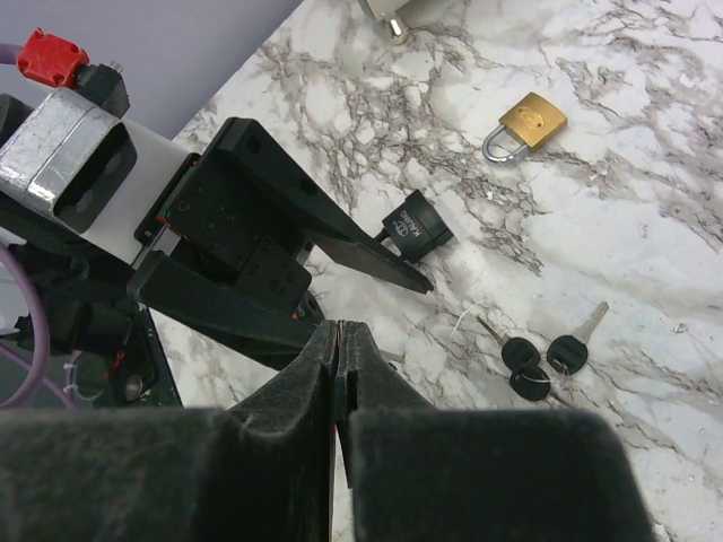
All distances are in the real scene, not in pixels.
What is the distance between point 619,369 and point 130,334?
54.7 cm

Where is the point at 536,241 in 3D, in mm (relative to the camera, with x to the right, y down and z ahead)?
(147, -27, 377)

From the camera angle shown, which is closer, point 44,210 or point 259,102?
point 44,210

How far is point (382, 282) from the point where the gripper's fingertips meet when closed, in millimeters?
285

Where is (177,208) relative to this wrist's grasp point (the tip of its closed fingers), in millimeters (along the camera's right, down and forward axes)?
(-74, -46, 44)

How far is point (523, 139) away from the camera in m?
0.398

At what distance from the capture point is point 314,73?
58.6cm

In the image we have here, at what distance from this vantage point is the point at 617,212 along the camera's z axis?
0.355m

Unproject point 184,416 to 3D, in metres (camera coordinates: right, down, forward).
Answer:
(-0.014, 0.011, 0.034)

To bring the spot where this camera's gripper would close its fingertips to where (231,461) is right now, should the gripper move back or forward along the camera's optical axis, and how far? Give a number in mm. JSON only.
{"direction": "back", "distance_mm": 116}

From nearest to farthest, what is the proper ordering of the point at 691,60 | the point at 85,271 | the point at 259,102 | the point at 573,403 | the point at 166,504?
the point at 166,504 < the point at 85,271 < the point at 573,403 < the point at 691,60 < the point at 259,102

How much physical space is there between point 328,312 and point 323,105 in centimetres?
27.1

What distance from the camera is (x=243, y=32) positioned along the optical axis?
0.673 m

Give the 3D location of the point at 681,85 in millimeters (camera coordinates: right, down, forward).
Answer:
(263, -156, 364)

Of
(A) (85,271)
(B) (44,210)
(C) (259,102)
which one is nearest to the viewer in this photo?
(B) (44,210)

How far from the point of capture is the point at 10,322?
0.435 m

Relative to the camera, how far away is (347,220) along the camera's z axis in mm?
222

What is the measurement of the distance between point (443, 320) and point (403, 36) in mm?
343

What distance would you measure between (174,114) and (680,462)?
763mm

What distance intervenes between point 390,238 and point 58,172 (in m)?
0.323

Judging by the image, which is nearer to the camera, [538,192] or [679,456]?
[679,456]

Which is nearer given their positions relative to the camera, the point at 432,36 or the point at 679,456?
the point at 679,456

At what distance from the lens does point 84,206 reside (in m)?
0.171

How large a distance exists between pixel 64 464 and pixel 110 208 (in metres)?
0.186

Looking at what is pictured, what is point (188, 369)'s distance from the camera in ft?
1.696

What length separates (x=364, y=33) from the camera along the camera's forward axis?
1.859 feet

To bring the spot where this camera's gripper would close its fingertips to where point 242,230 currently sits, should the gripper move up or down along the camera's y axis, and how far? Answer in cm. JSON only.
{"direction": "up", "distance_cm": 3.9}
